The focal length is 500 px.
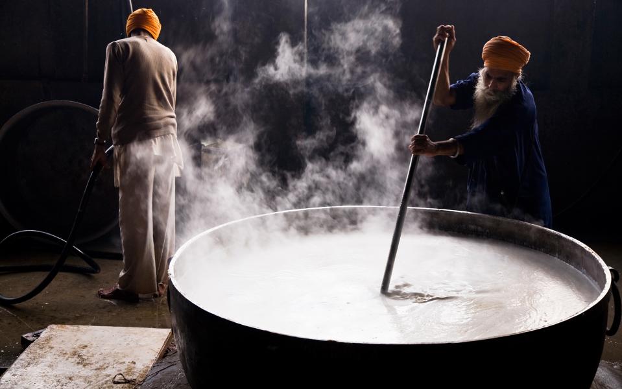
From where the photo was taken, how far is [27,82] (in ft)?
15.7

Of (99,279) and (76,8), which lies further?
(76,8)

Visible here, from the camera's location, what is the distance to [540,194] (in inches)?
97.8

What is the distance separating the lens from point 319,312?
1.53 m

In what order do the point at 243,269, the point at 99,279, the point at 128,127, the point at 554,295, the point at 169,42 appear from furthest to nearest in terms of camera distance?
the point at 169,42
the point at 99,279
the point at 128,127
the point at 243,269
the point at 554,295

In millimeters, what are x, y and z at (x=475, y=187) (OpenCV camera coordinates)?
(869, -39, 2621)

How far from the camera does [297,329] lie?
140 cm

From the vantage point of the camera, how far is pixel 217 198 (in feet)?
15.6

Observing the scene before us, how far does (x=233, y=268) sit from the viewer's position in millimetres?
1997

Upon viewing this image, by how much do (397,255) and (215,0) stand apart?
3358mm

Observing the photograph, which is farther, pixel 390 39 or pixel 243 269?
pixel 390 39

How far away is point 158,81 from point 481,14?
326 cm

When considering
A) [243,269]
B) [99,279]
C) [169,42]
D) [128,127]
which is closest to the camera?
[243,269]

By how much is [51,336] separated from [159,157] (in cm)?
138

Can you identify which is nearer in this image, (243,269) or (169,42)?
(243,269)

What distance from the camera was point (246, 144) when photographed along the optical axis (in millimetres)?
4730

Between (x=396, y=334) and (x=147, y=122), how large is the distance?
2.54 metres

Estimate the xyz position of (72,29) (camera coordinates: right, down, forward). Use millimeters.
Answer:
(-2285, -1585, 4773)

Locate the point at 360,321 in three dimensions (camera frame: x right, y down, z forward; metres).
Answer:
(0.15, 0.38, 1.46)

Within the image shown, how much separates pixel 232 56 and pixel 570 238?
3487 millimetres

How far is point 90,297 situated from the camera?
3.57m

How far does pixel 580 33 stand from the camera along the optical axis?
4863 millimetres

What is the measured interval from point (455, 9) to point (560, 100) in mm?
1391
